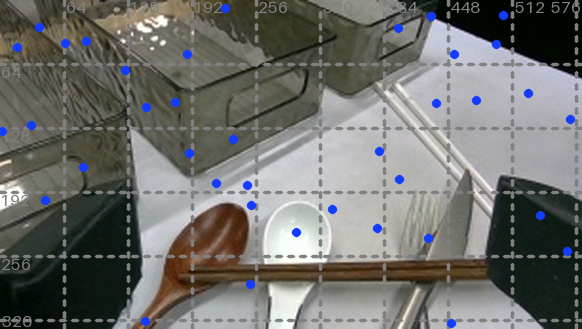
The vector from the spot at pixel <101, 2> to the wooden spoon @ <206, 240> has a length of 33.4 cm.
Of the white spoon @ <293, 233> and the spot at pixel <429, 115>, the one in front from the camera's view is the white spoon @ <293, 233>.
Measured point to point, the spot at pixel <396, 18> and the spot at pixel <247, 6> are 14.3 cm apart.
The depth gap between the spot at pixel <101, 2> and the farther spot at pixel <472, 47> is 10.7 cm.
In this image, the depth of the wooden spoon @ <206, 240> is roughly 24.7 cm.
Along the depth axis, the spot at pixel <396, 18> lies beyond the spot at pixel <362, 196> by 8.1 cm.
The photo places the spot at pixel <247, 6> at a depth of 40.2 cm.
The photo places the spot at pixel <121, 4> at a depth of 45.8 cm.
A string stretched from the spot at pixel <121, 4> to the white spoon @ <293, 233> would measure 35.4 cm.
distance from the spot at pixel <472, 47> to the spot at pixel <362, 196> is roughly 34.9 cm
